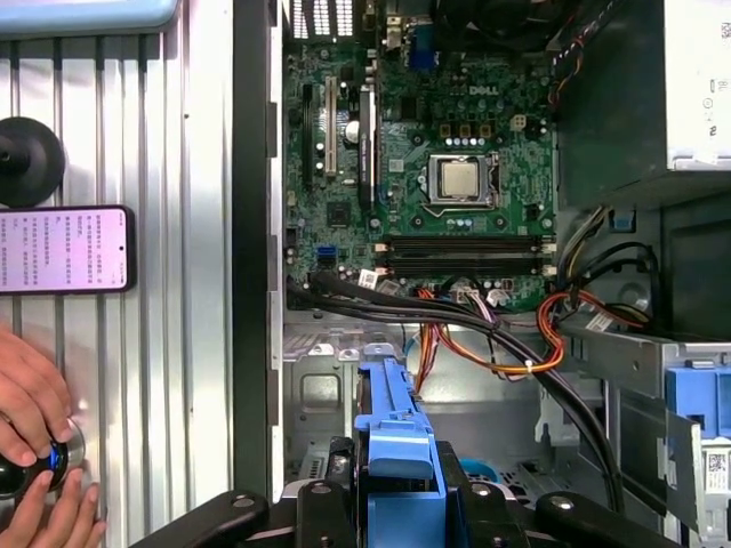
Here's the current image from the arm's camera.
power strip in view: no
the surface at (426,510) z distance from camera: 0.117 meters
